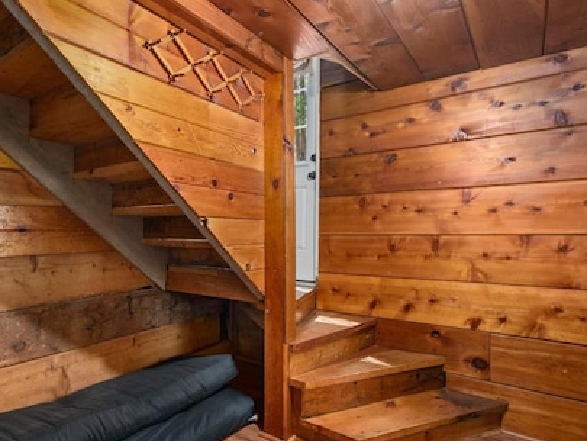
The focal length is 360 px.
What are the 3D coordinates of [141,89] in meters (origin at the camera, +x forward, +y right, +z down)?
(1.11, -0.49, -0.42)

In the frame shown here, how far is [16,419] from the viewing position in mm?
1298

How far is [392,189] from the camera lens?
229 cm

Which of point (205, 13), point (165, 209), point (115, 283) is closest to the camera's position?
point (205, 13)

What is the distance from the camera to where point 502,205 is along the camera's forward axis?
2042 mm

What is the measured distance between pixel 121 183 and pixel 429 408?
188 cm

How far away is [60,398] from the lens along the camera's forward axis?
159 cm

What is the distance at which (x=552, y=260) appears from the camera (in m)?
1.95

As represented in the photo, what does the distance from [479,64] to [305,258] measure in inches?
60.7

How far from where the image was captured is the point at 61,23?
2.92ft

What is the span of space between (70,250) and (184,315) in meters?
0.90

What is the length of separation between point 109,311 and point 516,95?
2395 millimetres

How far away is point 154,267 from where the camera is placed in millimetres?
2008

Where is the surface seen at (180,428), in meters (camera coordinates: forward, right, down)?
(1.59, -0.53, 0.96)

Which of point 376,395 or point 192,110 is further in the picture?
point 376,395

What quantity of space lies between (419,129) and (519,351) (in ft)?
4.15

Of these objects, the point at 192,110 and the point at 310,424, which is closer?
the point at 192,110

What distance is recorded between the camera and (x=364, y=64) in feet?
6.42

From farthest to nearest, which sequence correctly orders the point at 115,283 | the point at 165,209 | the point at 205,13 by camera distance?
the point at 115,283 > the point at 165,209 > the point at 205,13

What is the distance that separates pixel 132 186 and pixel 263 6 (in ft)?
3.14

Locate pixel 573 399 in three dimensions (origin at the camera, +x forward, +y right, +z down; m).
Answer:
(1.88, 1.27, 0.84)

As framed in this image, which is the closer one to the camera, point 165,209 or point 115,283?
point 165,209

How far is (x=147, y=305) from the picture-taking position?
6.82 feet
